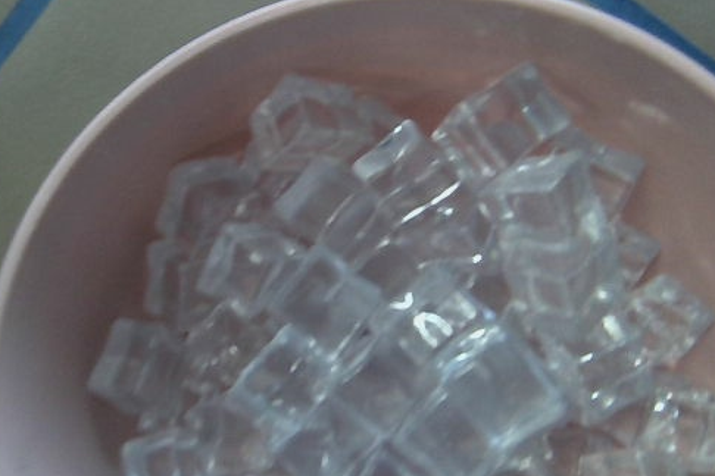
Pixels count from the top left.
I'd like to know the width of the ice seen at (x=670, y=318). I need it in centimetres. -> The breadth of the ice seen at (x=670, y=318) is about 2.2 centimetres.
Estimate the distance from the camera to the pink bowl seen at (x=418, y=43). I need it in centimetres. -> In camera coordinates, the pink bowl seen at (x=418, y=43) has a depth of 17.4 centimetres.
The ice seen at (x=670, y=318) is how far from the pink bowl seen at (x=418, y=43) in centimetres? -> Measured in 3D, the distance from the pink bowl seen at (x=418, y=43) to the ice seen at (x=670, y=318) is 10.7 centimetres.
